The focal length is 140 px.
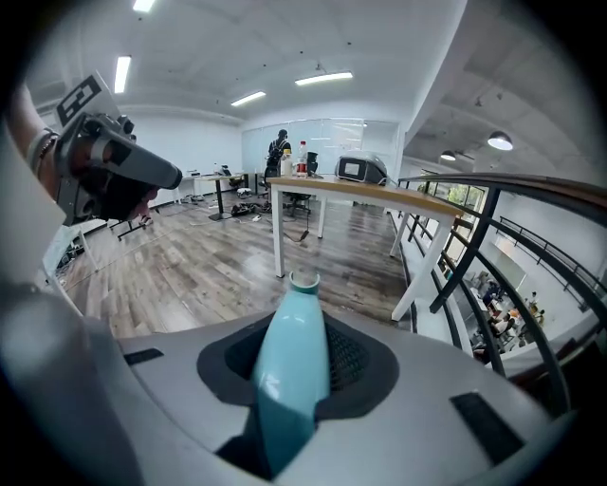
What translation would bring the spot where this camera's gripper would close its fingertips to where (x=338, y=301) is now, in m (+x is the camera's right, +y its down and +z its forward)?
(0.261, 0.380, 0.854)

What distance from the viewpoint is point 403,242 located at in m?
1.72

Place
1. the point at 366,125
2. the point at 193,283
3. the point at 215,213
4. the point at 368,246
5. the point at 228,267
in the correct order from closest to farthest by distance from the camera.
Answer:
the point at 193,283 < the point at 228,267 < the point at 368,246 < the point at 215,213 < the point at 366,125

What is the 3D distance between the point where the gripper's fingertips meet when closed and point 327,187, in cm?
65.9

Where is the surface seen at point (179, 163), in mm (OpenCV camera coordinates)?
(-3706, -2330, 3201)

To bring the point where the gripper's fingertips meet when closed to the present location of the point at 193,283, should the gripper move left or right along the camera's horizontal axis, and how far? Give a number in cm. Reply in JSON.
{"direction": "left", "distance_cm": 89.4}

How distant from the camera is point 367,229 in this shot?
230.8 centimetres

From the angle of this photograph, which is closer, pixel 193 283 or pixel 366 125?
pixel 193 283

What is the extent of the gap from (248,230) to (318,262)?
1.16m

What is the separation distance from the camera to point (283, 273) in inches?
45.36

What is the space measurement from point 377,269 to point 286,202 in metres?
2.72

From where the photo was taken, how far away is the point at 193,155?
11.336 ft

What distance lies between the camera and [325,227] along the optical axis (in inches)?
88.33

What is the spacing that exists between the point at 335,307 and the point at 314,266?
18.67 inches

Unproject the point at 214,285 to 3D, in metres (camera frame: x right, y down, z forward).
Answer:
(-0.694, 0.351, 1.002)

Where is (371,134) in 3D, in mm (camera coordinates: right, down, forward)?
(1902, -2950, 3188)

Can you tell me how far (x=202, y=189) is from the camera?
13.860 feet

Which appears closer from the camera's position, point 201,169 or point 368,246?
point 368,246

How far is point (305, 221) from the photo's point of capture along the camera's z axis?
2419 millimetres

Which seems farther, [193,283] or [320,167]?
[320,167]

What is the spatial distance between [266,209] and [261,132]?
3.47m

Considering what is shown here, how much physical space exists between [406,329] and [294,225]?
1905 millimetres

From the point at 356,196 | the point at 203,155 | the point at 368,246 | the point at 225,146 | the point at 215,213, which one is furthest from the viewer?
the point at 225,146

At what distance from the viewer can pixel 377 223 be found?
262.6cm

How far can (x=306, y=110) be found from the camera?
3314mm

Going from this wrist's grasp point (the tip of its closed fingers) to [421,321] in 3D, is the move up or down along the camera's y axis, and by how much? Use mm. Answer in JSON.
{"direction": "down", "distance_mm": 467}

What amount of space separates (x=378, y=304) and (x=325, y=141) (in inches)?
162.14
